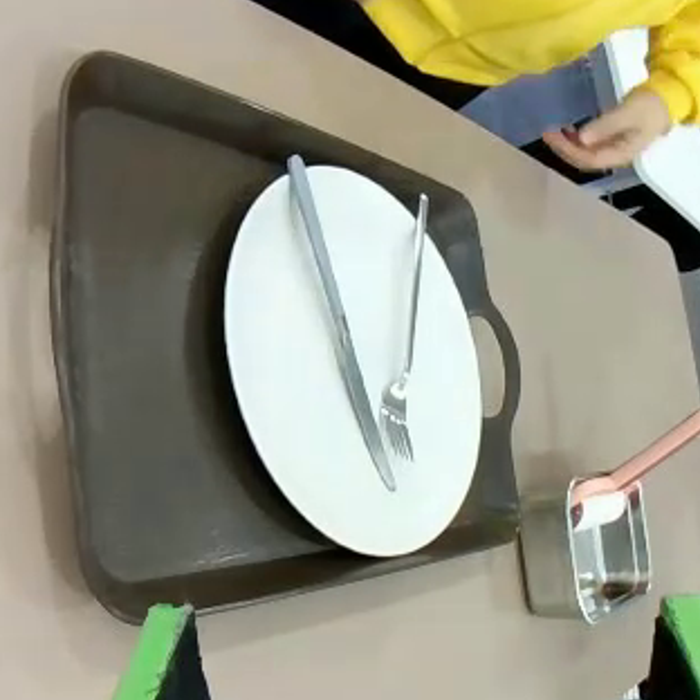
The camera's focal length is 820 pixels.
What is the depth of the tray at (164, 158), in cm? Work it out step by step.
Physical size ≈ 28.1 cm
Opposite edges: (255, 105), (314, 586)
Size in pixels = √((314 - 255)² + (586 - 105)²) = 485 px
Depth = focal length × physical size / size in pixels = 820 × 28.1 / 485 = 47.5 cm
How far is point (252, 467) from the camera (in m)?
0.45
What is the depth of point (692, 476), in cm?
112.1
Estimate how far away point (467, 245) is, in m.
0.67
